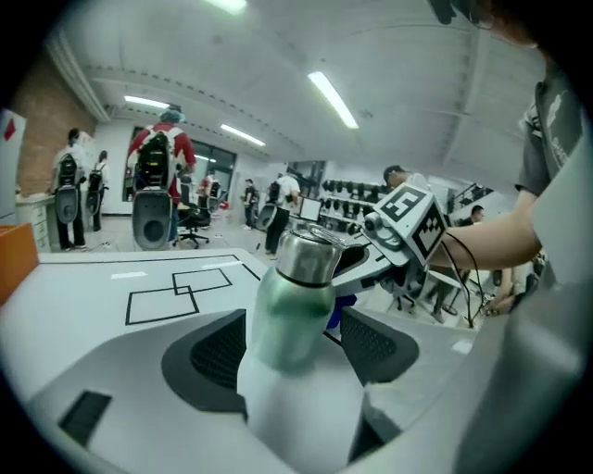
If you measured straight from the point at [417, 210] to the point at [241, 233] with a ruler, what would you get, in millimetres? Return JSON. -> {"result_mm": 3809}
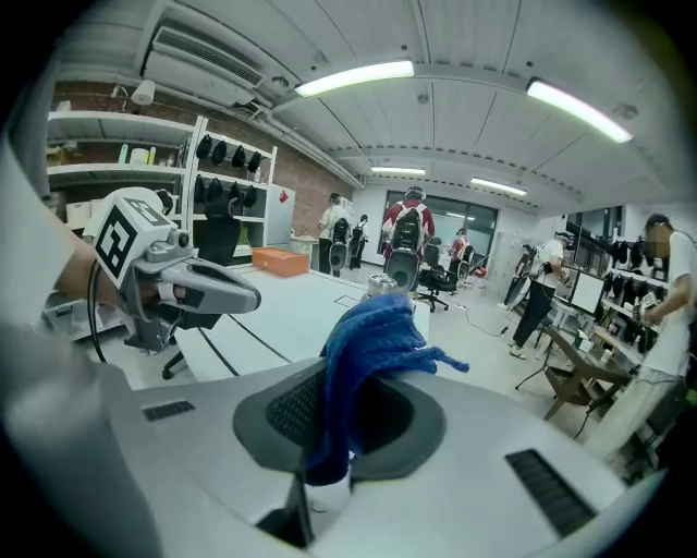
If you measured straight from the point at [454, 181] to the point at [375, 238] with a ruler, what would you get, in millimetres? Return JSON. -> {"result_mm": 2944}
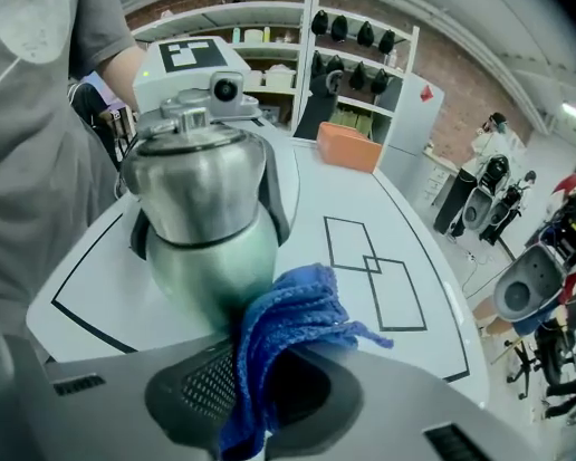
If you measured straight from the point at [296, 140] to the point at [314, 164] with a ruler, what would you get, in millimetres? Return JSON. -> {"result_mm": 283}
